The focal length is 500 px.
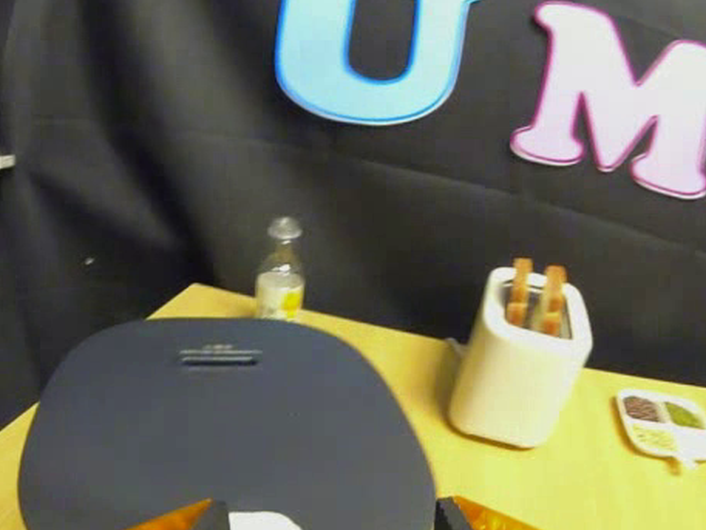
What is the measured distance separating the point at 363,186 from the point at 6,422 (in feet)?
2.934

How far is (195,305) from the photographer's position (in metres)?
0.803

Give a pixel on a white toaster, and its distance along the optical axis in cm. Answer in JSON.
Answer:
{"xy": [519, 360], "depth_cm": 49.6}

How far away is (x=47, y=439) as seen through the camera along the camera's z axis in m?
0.212

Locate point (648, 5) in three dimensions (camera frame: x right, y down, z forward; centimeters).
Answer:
(47.5, -48.3, 59.6)

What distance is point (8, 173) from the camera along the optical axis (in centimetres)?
76.6

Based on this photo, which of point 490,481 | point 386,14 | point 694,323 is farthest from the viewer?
point 694,323

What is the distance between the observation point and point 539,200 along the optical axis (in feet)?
2.506

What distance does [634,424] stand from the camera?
1.870 ft

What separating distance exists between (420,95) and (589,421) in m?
0.598

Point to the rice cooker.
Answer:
(229, 459)

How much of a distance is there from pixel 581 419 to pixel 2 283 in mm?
1032

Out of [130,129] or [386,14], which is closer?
[386,14]

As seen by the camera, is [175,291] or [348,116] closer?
[348,116]

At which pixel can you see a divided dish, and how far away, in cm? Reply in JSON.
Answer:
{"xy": [668, 425], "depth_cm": 56.2}

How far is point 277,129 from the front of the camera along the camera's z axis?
2.607ft

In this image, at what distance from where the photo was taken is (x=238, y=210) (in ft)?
2.728

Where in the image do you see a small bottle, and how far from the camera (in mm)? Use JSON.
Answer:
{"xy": [278, 271], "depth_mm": 690}

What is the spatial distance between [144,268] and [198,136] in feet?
0.987

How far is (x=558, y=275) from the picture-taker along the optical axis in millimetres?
550

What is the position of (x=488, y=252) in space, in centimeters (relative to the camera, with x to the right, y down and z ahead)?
(22.4, -2.4, 80.9)
